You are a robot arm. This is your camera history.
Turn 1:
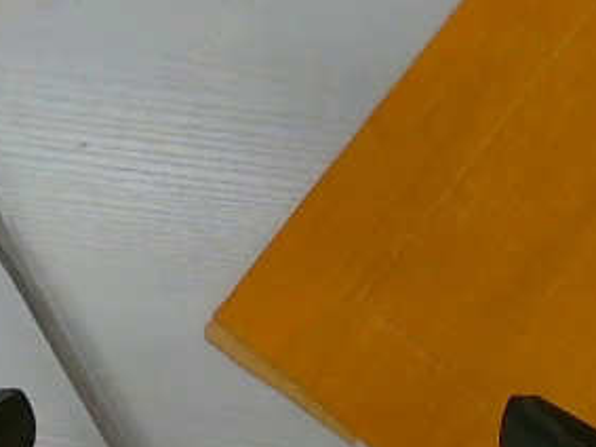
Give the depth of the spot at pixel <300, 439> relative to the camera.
14.1 inches
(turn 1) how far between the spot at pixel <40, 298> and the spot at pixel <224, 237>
3.2 inches
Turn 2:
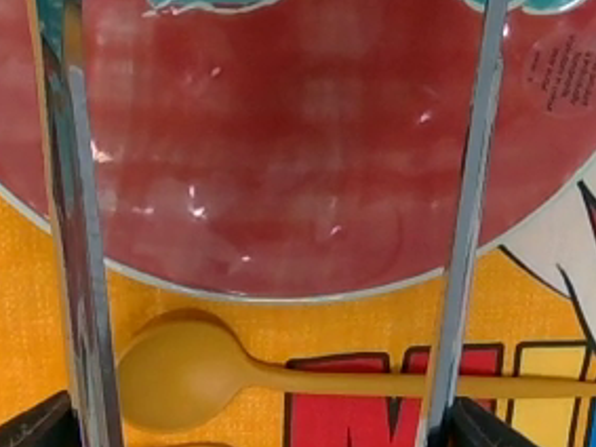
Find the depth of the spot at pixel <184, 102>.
9.3 inches
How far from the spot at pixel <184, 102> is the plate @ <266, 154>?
1.1 inches
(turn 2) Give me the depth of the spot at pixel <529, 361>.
11.1 inches
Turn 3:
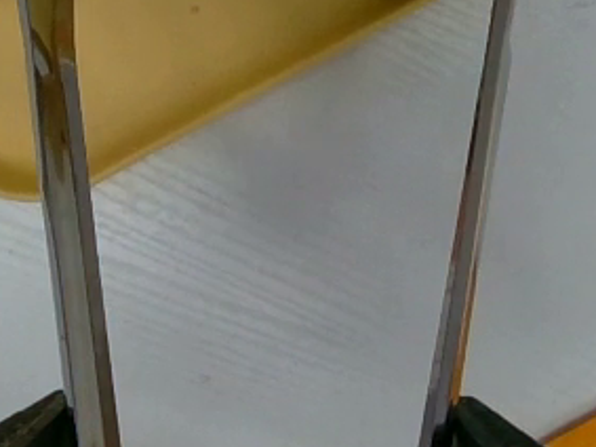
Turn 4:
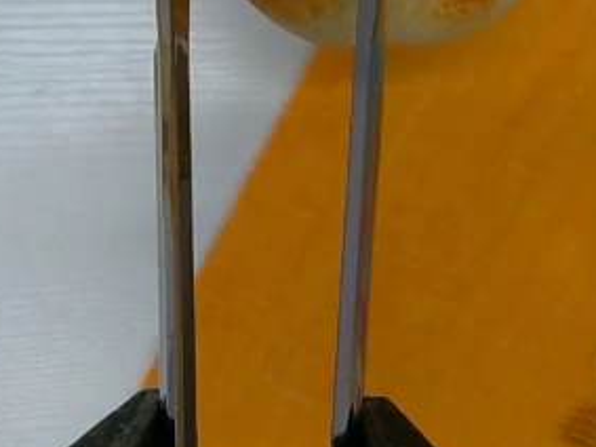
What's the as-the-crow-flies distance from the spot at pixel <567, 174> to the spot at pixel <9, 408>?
10.1 inches
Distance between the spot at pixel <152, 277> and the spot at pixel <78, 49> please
3.7 inches
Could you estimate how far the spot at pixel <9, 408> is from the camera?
13.5 inches
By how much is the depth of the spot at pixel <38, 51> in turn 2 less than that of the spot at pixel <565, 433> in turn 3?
2.5 inches
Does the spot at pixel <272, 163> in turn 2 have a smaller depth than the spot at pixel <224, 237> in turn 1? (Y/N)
Y
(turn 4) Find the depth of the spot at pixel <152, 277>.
13.5 inches
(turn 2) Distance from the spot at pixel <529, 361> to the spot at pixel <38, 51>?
7.3 inches
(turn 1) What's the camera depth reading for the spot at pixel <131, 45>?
14.1 inches
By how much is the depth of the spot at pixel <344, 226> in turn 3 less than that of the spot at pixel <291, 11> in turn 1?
4.2 inches
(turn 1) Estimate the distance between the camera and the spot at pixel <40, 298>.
13.7 inches
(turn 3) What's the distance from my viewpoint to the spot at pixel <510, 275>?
10.5 inches
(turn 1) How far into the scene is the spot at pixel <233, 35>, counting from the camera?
14.4 inches
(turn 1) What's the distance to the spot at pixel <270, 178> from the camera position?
14.3 inches
